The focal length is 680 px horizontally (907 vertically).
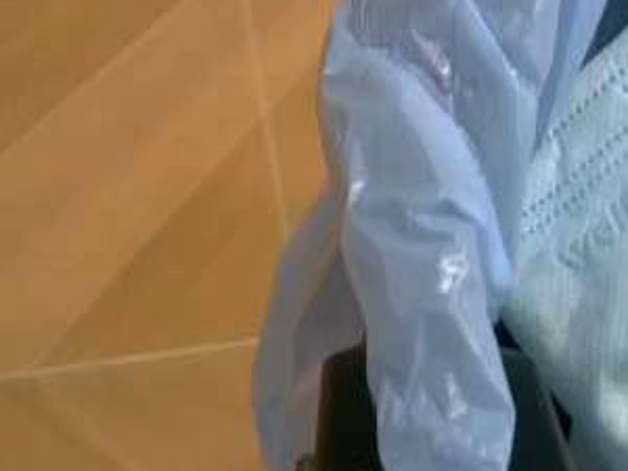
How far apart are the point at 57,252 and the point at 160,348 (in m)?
0.107

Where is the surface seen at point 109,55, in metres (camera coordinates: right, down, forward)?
(-0.192, -0.126, 0.675)

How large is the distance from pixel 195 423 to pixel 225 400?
25mm

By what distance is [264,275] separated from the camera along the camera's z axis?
0.555 meters

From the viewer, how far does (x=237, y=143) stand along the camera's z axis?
0.630 meters

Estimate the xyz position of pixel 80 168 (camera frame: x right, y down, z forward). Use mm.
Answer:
(-196, -41, 596)

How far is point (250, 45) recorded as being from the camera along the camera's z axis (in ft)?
2.319

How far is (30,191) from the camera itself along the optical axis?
1.892 ft

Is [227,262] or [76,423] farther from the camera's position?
[227,262]

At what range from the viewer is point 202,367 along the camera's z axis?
1.659 ft

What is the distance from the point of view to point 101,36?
0.688m

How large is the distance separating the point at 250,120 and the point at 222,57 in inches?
2.83

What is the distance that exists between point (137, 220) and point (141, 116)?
0.096 metres

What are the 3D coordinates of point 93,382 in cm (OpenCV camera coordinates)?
(-15.7, 7.9, 49.1)

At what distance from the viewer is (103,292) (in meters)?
0.532

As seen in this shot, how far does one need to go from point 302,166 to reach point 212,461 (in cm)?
23.2

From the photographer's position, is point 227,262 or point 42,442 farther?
point 227,262

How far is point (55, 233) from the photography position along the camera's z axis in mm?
557

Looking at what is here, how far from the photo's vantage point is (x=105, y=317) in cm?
52.0

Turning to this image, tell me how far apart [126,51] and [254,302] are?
0.257 m
